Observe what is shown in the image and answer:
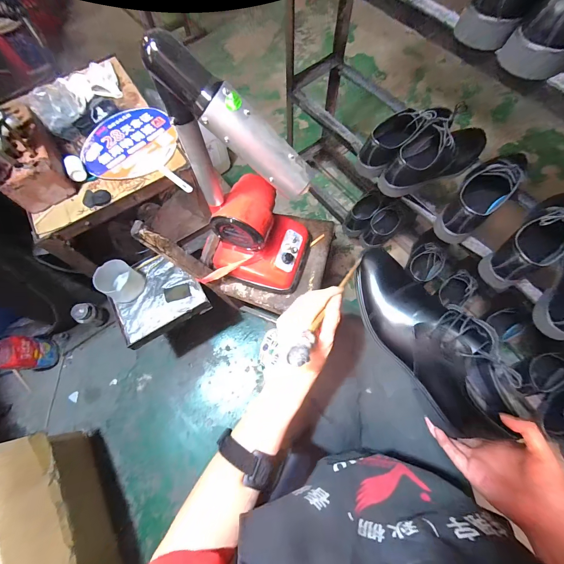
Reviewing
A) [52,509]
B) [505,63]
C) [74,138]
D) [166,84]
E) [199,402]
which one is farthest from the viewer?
[199,402]

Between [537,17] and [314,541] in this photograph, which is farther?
[537,17]

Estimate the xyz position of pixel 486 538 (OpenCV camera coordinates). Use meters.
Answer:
(0.180, 0.225, 0.255)

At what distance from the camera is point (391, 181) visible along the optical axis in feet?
2.07

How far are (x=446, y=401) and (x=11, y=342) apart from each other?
41.59 inches

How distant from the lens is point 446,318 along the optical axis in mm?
374

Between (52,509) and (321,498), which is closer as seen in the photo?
(321,498)

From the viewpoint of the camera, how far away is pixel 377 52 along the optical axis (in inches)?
56.86

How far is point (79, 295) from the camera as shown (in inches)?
35.04

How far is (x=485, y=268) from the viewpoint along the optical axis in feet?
1.89

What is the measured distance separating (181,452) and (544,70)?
1074 mm

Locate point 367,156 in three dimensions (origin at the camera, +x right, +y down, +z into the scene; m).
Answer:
(0.194, -0.285, 0.637)

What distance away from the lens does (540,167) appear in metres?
1.20

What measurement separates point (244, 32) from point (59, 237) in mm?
1493

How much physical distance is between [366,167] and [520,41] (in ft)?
1.04

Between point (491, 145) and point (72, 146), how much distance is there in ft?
5.48

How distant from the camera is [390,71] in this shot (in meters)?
1.45

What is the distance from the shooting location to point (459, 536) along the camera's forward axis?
9.99 inches

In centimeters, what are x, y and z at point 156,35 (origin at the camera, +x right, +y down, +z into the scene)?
(-13.4, -26.4, 29.3)

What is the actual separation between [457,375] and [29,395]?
1162mm

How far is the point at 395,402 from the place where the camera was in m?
0.46

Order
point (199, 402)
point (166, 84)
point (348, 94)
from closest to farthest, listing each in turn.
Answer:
point (166, 84) < point (199, 402) < point (348, 94)

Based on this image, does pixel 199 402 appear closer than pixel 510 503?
No
